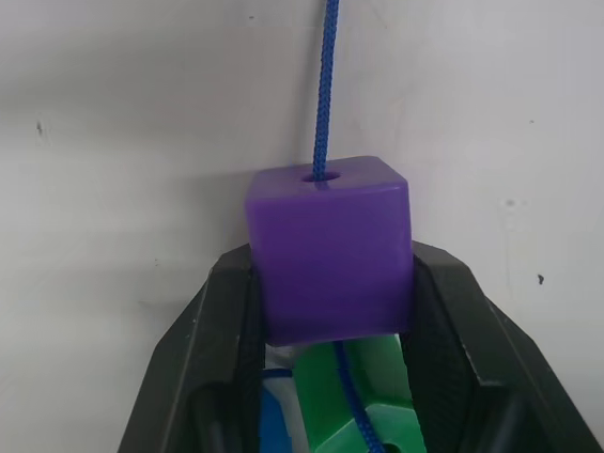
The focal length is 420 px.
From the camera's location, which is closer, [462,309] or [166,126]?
[462,309]

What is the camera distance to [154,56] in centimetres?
8.7

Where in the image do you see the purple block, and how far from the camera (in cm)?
(330, 248), 7.5 cm

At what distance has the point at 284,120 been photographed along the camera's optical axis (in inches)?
3.63

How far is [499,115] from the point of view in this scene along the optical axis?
3.71 inches

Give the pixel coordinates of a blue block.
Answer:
(269, 433)

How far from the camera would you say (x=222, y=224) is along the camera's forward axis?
10.1cm

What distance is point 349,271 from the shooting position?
0.076m

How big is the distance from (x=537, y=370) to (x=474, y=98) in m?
0.058

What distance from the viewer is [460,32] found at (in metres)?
0.088

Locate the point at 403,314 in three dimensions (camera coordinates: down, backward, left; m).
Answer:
(0.016, -0.079, -0.019)

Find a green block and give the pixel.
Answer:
[370, 405]

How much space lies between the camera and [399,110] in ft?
0.304

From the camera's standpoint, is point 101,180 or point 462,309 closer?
point 462,309

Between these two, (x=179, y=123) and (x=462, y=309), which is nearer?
(x=462, y=309)

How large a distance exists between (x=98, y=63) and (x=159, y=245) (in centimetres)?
4.3

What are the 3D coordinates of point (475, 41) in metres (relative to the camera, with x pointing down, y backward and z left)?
(-0.039, -0.088, -0.037)

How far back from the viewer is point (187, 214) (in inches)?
3.93

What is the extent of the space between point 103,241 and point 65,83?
0.122ft

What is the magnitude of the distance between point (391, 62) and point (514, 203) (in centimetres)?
4.5
